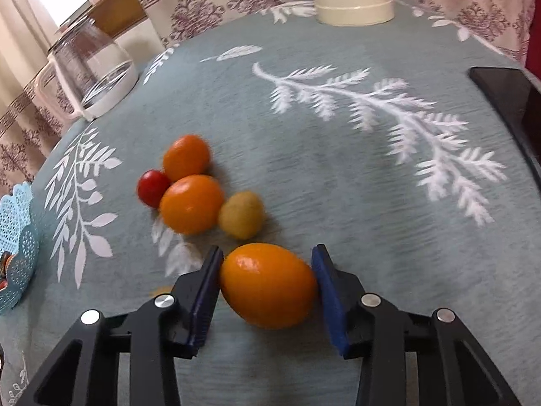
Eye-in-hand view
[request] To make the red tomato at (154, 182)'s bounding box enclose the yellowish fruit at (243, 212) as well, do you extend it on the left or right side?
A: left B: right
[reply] B: right
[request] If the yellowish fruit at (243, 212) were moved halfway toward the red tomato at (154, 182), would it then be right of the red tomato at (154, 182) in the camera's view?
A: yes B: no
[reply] A: yes
